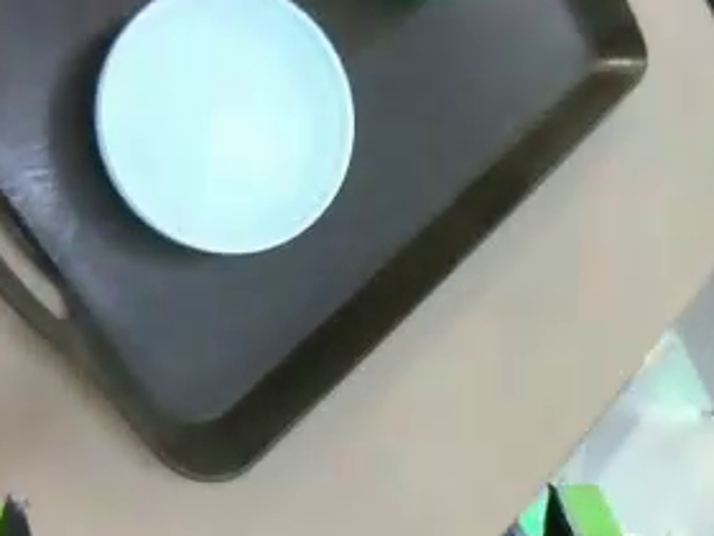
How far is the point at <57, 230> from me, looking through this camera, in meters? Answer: 0.387 m.
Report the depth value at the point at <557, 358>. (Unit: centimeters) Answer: Somewhere near 54.8 cm.
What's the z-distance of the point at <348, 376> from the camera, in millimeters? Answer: That's 470 mm.
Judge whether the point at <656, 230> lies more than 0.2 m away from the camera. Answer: yes
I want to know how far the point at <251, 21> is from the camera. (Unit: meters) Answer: Approximately 0.376 m.
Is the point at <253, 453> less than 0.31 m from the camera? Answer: no
